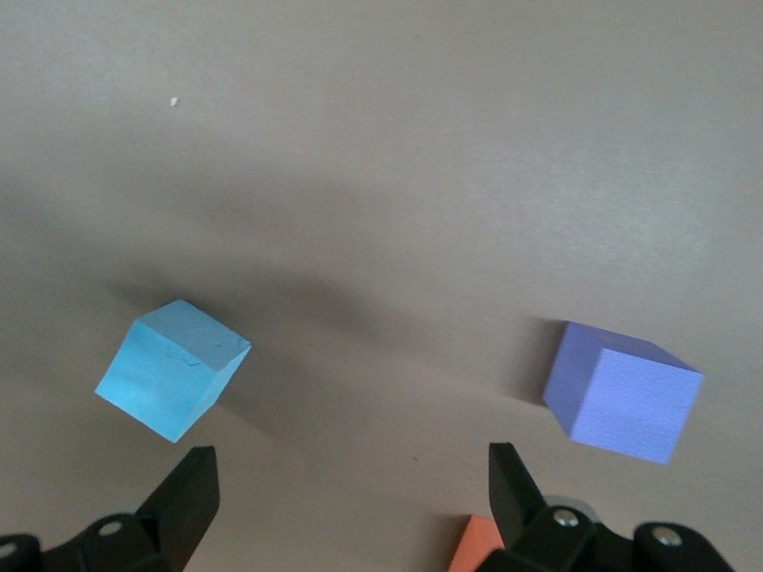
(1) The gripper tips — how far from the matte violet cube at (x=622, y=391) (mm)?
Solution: 178mm
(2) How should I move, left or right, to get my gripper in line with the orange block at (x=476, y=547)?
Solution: right
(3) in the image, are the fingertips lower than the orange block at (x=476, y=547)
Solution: no
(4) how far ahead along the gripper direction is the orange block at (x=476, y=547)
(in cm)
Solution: 14.6cm
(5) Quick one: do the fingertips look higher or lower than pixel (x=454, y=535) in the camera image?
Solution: higher
